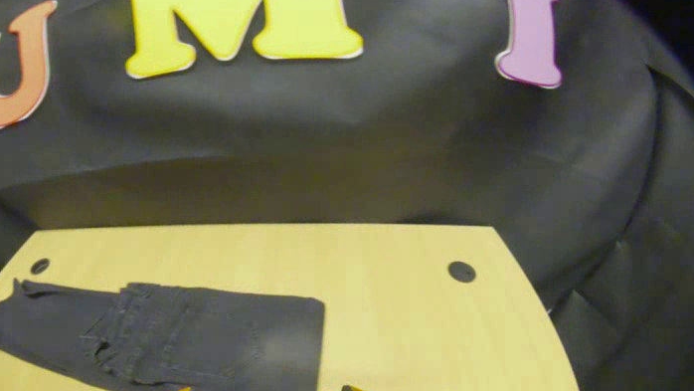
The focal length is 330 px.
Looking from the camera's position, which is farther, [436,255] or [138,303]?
[436,255]

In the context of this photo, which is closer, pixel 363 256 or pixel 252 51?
pixel 252 51

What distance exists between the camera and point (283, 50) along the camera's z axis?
0.43m

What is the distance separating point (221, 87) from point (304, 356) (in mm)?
462

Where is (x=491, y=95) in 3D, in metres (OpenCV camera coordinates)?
(0.264, -0.213, 0.507)

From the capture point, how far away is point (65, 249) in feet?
1.68

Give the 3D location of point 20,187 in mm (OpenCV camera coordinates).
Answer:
(-685, -78, 428)

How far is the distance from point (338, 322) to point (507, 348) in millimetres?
278

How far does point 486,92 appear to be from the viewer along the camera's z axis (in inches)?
19.76

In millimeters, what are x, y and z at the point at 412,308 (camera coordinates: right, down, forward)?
(109, 194, 470)

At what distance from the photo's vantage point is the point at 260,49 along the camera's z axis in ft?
1.41

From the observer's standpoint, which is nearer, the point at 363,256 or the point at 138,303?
the point at 138,303

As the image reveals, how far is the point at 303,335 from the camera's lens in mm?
386

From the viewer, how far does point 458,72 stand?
47.7 centimetres

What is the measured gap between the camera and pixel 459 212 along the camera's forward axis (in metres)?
0.68

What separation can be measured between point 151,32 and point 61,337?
57.9cm

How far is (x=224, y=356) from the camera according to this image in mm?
329

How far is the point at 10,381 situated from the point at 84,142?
0.52m

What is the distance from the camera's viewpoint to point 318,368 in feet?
1.13

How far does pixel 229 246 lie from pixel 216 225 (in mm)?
82

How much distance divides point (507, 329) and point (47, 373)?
0.75m
